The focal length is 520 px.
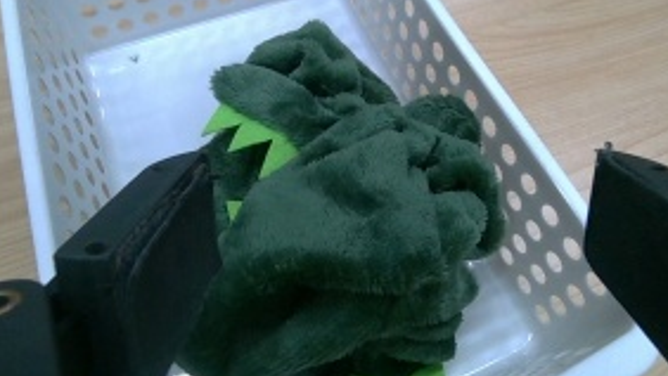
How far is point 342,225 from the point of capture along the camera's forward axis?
0.149 meters

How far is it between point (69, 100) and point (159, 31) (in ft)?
0.255

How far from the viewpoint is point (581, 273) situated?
18.4 cm

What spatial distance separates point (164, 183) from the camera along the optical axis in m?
0.084

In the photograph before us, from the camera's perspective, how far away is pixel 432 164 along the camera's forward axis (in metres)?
0.190

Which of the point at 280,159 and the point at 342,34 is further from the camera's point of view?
the point at 342,34

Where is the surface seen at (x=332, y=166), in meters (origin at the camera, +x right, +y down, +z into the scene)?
(0.000, -0.007, 0.159)

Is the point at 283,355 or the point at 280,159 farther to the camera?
the point at 280,159

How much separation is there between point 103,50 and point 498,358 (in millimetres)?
257

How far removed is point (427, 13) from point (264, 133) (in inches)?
3.66

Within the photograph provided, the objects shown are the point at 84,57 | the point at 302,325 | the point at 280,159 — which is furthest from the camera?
the point at 84,57

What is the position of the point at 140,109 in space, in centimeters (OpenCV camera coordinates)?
(-10.2, -4.2, 27.3)

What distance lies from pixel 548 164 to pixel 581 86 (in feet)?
0.446

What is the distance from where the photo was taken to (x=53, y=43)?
0.793 feet

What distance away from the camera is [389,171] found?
0.162 m

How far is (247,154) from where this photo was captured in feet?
0.618

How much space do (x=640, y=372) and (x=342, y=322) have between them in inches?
3.55

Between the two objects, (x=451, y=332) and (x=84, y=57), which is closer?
(x=451, y=332)

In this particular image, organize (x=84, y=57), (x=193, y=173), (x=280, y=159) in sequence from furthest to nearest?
(x=84, y=57) > (x=280, y=159) > (x=193, y=173)

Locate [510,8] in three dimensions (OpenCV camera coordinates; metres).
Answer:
(0.111, -0.114, 0.313)

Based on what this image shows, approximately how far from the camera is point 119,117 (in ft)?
0.889

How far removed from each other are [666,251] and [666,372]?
189 mm

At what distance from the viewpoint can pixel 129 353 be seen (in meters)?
0.069
